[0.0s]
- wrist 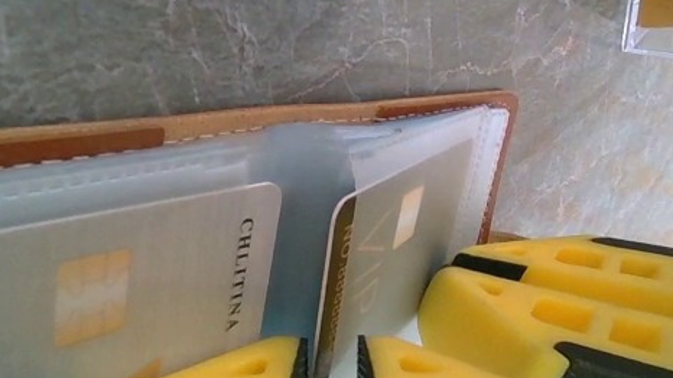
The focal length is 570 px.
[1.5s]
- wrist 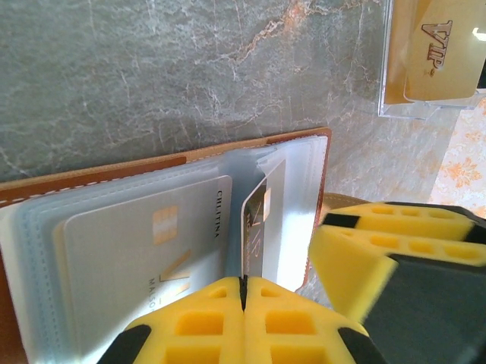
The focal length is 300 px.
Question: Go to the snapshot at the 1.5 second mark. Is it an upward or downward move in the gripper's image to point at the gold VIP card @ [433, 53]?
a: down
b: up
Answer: b

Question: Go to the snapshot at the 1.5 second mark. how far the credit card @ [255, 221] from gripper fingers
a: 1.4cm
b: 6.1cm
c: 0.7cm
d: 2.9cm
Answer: d

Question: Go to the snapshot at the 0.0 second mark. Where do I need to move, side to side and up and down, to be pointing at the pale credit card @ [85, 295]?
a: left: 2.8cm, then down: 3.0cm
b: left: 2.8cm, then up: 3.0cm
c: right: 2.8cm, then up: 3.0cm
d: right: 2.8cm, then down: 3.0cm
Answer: b

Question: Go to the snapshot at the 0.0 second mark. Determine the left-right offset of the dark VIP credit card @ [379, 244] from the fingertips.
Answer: right: 0.8cm

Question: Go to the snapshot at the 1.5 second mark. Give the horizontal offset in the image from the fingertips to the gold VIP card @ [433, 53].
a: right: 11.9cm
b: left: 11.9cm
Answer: a

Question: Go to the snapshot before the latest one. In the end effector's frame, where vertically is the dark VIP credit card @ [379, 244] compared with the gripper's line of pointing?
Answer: up: 1.6cm

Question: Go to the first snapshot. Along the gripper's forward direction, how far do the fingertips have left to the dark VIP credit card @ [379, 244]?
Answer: 1.1cm

